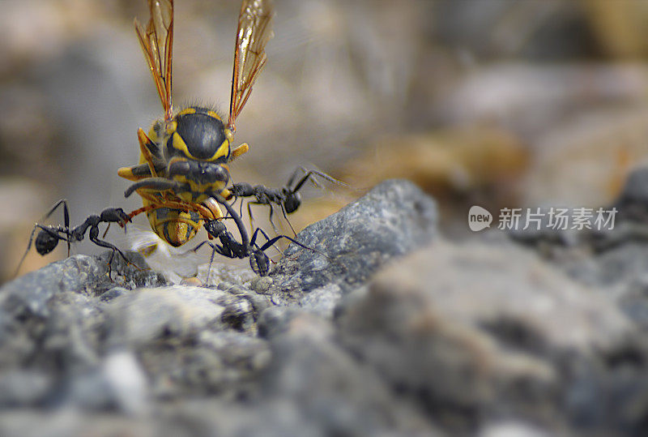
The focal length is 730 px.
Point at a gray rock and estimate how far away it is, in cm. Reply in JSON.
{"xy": [355, 243], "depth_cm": 4.0}
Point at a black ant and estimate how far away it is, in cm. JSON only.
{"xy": [245, 243], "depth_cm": 4.5}
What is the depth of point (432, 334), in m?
0.028
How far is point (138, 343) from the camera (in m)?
0.031
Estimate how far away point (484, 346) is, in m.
0.028
